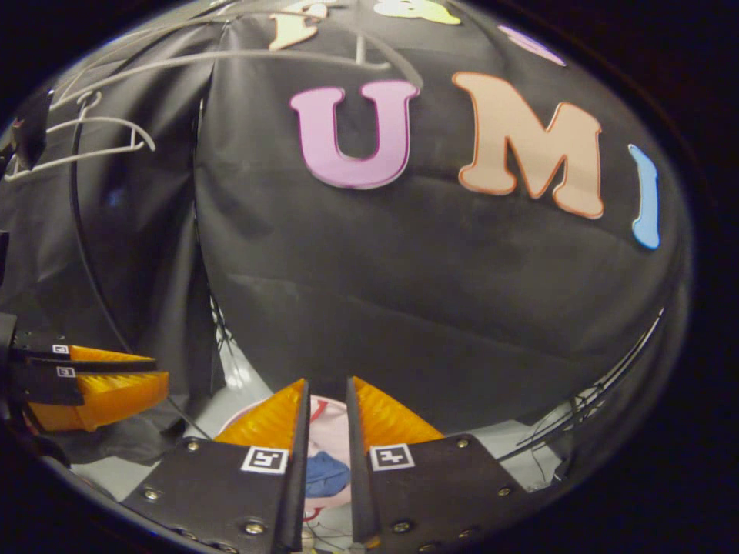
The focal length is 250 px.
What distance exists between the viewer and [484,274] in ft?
1.66

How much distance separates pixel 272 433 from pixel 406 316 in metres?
0.56

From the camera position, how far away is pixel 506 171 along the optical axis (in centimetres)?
38.9

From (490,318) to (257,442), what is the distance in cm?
58.8

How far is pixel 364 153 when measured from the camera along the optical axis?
0.46m

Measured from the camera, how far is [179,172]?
1.674 ft

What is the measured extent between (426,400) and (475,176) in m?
0.76

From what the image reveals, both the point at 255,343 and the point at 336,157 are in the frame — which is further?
the point at 255,343

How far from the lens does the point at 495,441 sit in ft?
2.52

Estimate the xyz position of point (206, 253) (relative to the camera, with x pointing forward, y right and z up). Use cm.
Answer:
(71.0, -55.4, 9.7)

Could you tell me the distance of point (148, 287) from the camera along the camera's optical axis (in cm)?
51.3

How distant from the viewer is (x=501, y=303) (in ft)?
1.71

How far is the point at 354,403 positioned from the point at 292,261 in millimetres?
578

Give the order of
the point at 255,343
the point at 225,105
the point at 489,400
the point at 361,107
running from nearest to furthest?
the point at 361,107, the point at 225,105, the point at 489,400, the point at 255,343

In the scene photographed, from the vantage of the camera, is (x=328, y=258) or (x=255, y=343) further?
(x=255, y=343)

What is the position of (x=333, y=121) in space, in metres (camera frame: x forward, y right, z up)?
(0.441, -0.060, 0.390)

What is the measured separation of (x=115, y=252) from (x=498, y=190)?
92.0cm

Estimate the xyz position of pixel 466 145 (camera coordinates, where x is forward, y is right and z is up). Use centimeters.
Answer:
(38.7, 20.1, 28.5)

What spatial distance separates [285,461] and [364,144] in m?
0.55

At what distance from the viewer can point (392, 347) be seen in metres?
0.67

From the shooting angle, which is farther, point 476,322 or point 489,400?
point 489,400

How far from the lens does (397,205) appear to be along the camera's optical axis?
0.49m

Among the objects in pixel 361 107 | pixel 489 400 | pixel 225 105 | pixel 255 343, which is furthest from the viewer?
pixel 255 343
